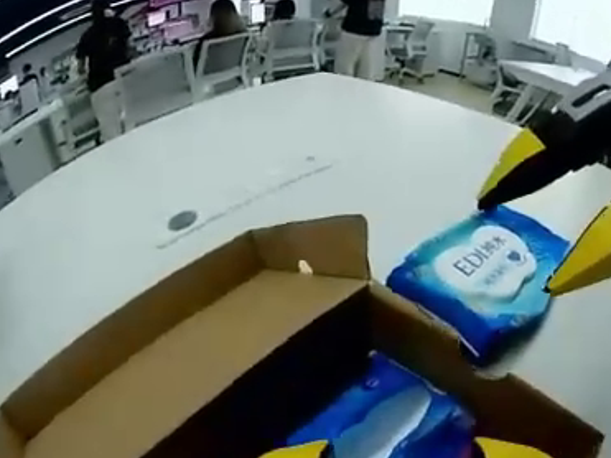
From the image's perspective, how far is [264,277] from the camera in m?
0.294

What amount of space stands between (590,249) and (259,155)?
0.513 metres

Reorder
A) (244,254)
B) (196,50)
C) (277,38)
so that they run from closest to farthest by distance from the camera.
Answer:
(244,254) < (196,50) < (277,38)

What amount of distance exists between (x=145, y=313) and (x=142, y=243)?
16.6 centimetres

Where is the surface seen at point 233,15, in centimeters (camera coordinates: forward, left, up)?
(217.9, 63.7, 155.2)

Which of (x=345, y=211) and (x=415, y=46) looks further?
(x=415, y=46)

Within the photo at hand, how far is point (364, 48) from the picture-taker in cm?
337.6

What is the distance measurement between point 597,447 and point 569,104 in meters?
0.172

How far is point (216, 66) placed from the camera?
7.347 ft

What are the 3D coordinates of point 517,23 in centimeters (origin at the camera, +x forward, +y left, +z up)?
(349.7, -252.5, 296.7)

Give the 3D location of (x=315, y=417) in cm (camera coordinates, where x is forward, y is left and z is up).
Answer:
(16.9, -0.1, -10.0)

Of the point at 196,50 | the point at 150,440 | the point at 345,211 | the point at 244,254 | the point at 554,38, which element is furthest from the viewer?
the point at 554,38

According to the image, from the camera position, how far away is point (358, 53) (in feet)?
10.810

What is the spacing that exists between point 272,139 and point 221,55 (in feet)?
6.539

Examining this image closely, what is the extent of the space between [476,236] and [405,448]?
0.224 meters

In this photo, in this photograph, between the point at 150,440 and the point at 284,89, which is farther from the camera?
the point at 284,89

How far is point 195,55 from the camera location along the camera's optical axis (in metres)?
2.071

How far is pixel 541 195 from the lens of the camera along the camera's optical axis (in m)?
0.416

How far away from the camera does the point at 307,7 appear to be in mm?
5627

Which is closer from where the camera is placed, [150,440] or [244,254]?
[150,440]

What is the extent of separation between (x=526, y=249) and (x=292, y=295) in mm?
224

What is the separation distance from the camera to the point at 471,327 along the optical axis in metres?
0.217

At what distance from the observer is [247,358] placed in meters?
0.161
